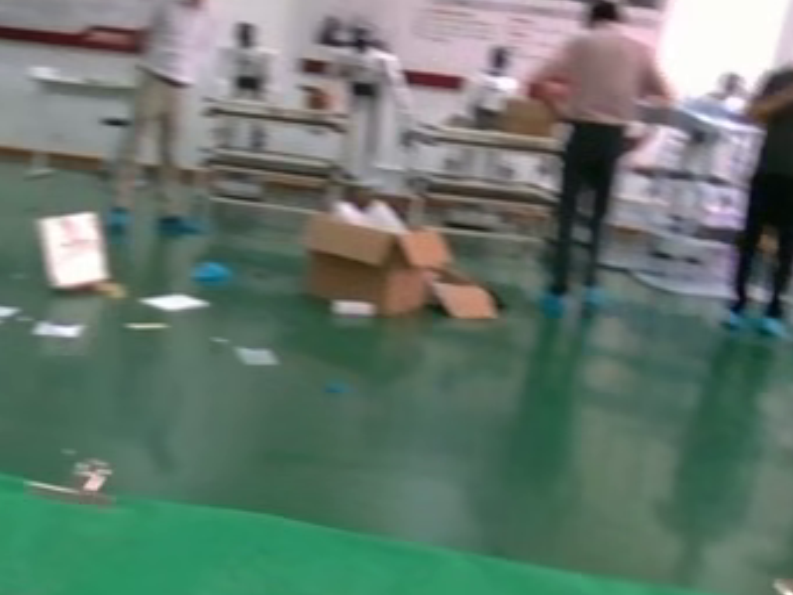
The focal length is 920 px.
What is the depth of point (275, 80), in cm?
608.4
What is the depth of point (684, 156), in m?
5.302
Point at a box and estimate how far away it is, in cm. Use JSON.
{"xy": [380, 268], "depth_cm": 432.3}
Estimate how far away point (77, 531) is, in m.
0.720
